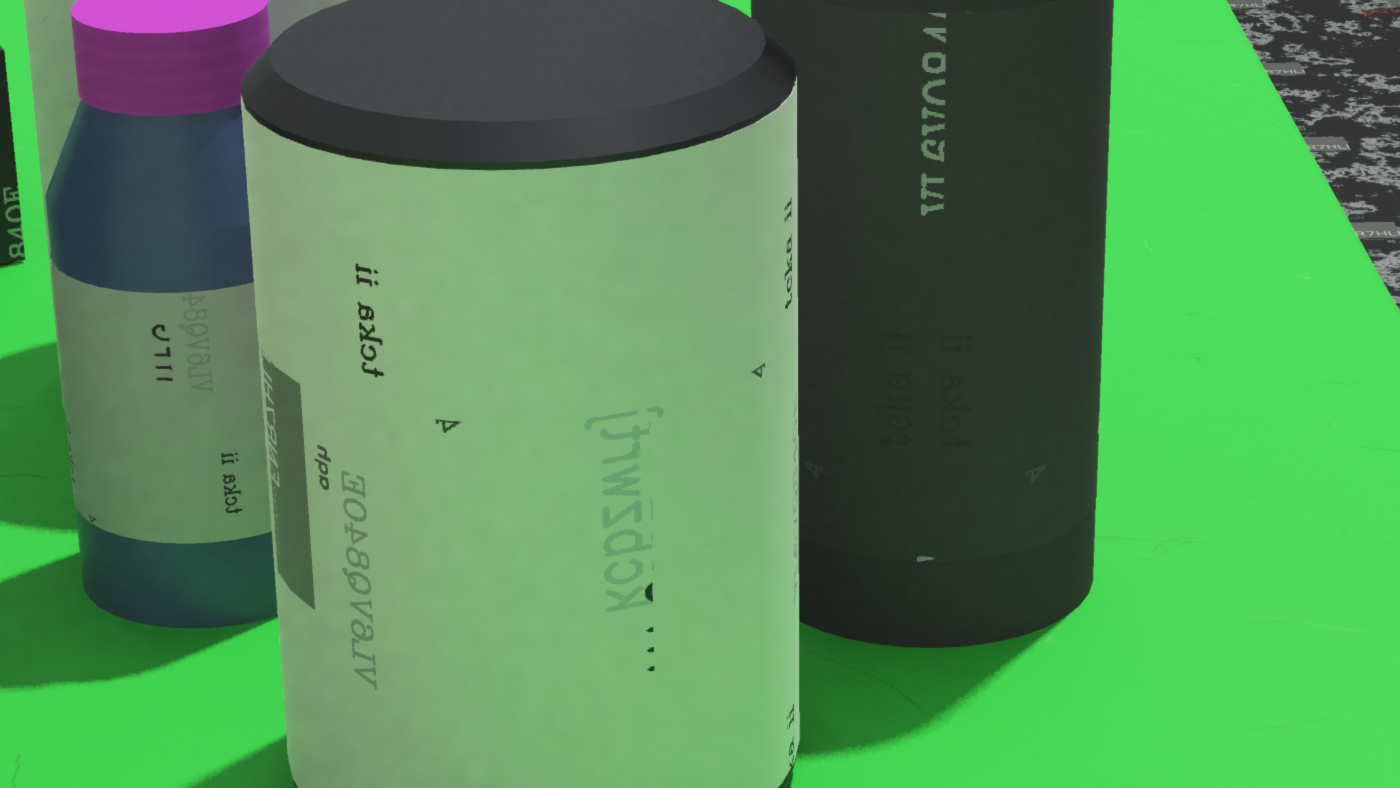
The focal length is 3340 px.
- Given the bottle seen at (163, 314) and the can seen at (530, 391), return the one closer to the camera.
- the can
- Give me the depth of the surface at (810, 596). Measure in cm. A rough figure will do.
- 53 centimeters
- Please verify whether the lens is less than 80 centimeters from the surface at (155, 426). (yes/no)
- yes
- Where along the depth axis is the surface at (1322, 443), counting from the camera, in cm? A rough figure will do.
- 59 centimeters
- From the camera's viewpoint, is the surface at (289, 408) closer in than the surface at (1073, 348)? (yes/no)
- yes
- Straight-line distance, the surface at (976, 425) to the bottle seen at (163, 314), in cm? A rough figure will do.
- 13 centimeters
